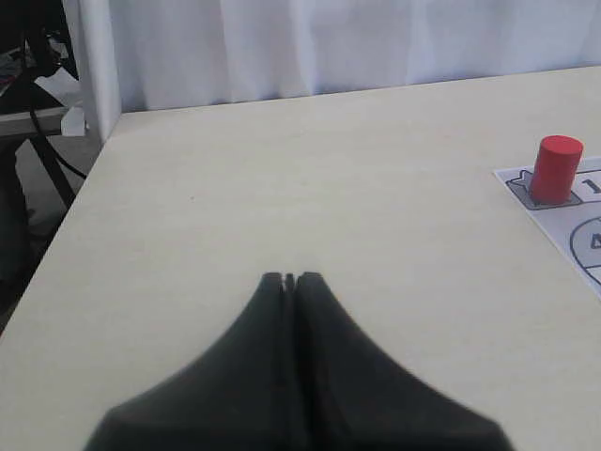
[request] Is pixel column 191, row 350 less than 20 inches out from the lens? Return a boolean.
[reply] True
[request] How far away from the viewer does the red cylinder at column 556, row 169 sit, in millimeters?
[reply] 404 millimeters.
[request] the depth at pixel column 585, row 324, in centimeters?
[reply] 31.0 centimeters.
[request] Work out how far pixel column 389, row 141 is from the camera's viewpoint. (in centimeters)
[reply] 54.9 centimeters.
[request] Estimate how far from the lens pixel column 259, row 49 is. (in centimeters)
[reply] 63.9 centimeters.
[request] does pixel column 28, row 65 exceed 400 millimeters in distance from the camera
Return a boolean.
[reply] True
